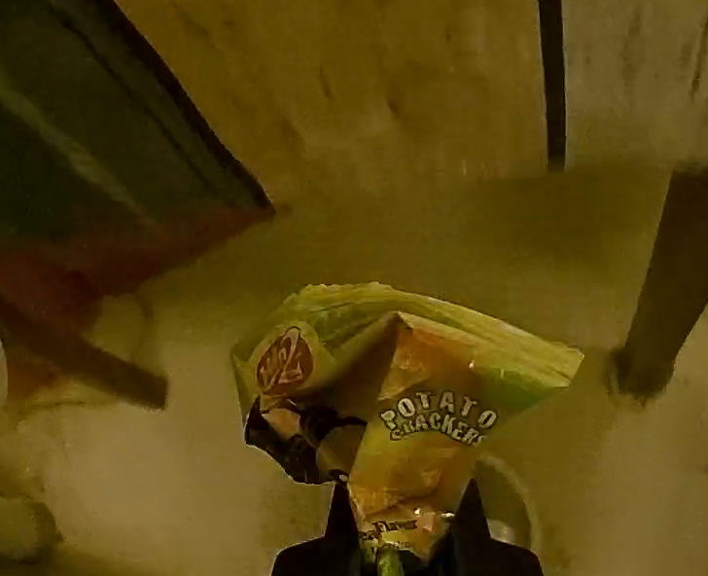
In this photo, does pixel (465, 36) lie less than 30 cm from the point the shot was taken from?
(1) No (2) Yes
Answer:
2
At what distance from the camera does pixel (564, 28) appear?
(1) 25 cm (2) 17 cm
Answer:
2
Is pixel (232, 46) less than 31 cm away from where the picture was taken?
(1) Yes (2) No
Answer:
1
